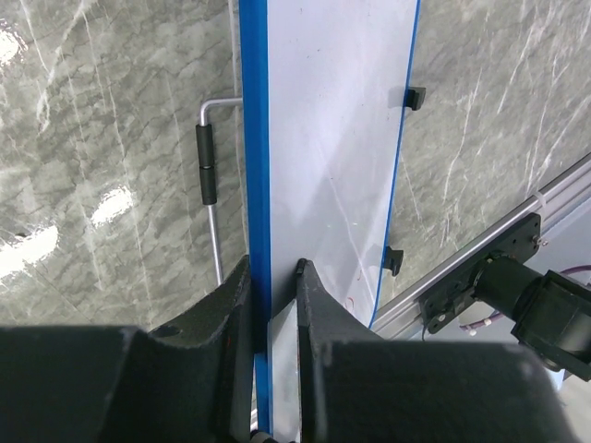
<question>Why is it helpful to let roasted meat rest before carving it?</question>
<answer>Resting helps the meat hold on to its juices when it is cut.</answer>
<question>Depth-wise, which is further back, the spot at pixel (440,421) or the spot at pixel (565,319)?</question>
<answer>The spot at pixel (565,319)</answer>
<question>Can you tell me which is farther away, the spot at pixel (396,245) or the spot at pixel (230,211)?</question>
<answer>The spot at pixel (396,245)</answer>
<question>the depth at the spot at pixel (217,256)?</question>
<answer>27.8 centimeters</answer>
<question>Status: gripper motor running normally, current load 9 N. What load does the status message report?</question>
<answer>9 N</answer>
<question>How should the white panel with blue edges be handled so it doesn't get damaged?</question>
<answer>Keep a steady grip on its edge and avoid bending it or knocking it against the table.</answer>
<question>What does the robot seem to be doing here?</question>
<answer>It seems to be gripping or moving a flat panel by its edge.</answer>
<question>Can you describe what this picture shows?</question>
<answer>Black gripper fingers are at the edge of a flat white panel with blue edges, above a shiny grey marbled surface, with a bent metal rod and a black device nearby.</answer>
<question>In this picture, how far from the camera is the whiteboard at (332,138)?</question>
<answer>15.8 centimeters</answer>
